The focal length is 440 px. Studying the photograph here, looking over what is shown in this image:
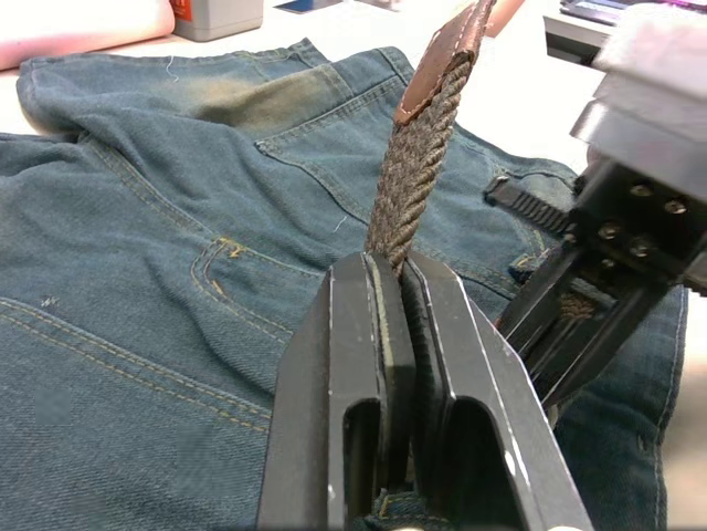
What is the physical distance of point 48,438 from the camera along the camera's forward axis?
0.153 meters

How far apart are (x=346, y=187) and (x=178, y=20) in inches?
13.09

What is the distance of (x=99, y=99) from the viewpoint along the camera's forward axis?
30.0 cm

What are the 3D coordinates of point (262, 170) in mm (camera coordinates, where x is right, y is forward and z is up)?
(-59, 288, 60)

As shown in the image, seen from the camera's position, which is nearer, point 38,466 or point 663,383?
point 38,466

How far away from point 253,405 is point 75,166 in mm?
195

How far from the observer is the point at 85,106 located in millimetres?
289

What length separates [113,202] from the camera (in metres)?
0.247

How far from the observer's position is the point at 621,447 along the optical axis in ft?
0.585

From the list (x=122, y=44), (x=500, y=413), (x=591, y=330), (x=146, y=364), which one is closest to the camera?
(x=500, y=413)

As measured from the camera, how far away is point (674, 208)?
12.5 centimetres

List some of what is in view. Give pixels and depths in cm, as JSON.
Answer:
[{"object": "braided belt", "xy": [413, 177], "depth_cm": 8.9}]

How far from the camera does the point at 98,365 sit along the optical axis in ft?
0.577

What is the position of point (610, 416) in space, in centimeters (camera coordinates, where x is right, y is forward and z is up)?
(11.3, 18.8, -6.7)

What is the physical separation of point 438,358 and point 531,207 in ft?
0.417

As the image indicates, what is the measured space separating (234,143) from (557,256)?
23.3 centimetres

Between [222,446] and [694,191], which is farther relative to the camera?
[222,446]

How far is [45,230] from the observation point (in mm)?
223
